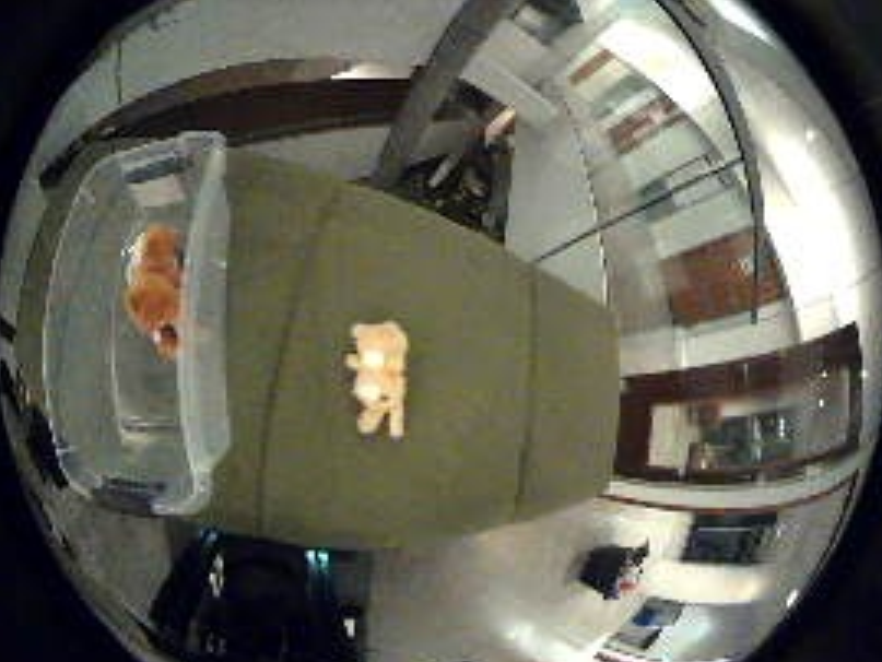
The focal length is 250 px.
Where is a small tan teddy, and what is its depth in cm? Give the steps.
Location: (381, 345)
Edges: (354, 378), (404, 380)
Span in pixels = √((404 - 354)² + (380 - 378)²) = 50 px
True span ≈ 7.7 cm
Distance from the camera = focal length × true span / span in pixels = 250 × 7.7 / 50 = 38.5 cm
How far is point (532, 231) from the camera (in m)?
3.281
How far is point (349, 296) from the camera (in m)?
0.433
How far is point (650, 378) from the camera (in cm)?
150.8
